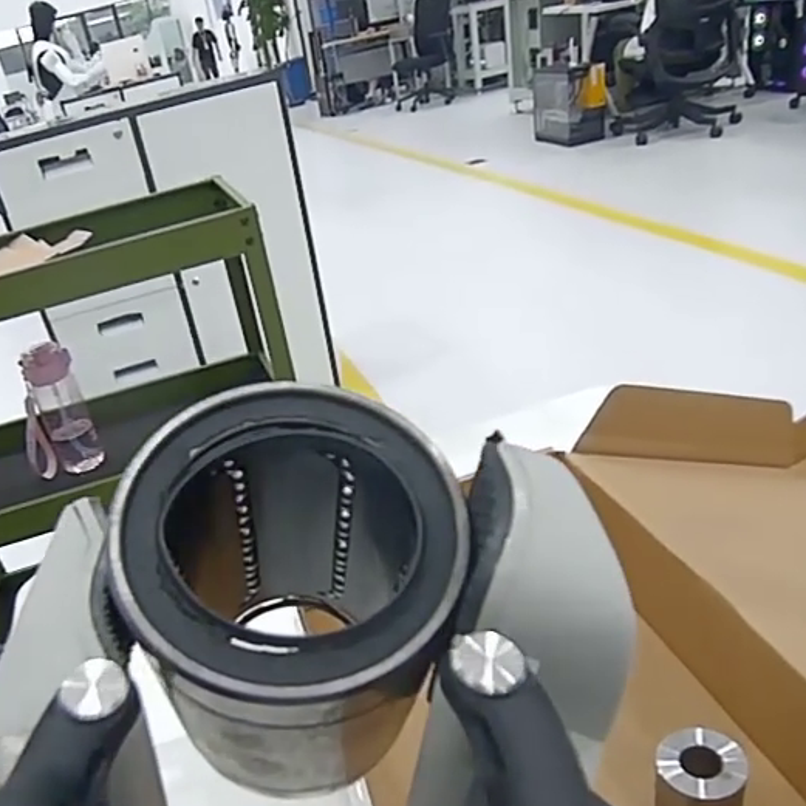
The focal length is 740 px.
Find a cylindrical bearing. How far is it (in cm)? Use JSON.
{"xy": [297, 723], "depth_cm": 10.0}
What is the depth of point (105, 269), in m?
0.93
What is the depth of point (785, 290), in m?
2.20
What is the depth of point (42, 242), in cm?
113.6
